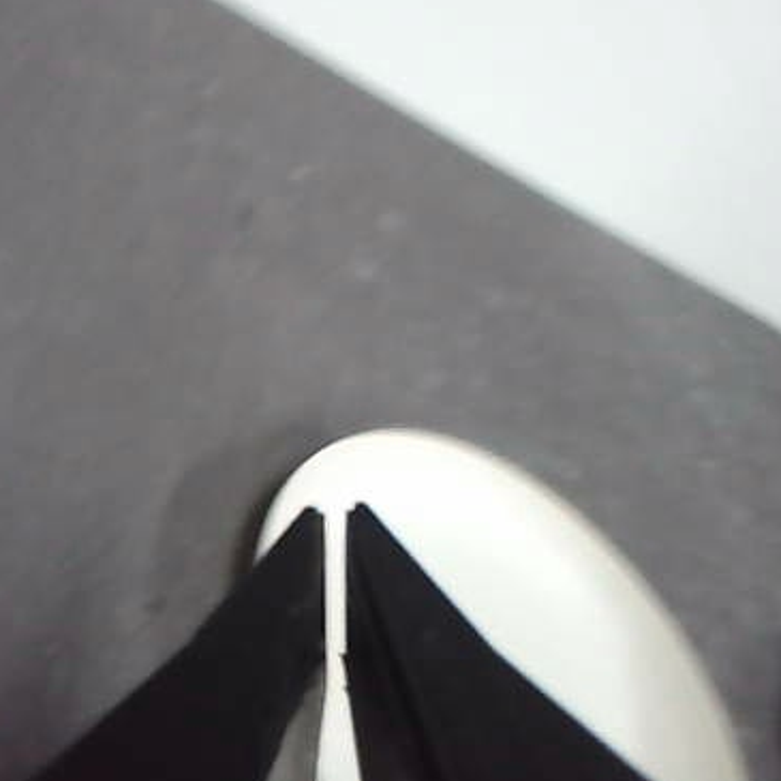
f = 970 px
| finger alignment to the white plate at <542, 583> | Right: 3 inches; down: 7 inches |
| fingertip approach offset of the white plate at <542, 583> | 9 inches |
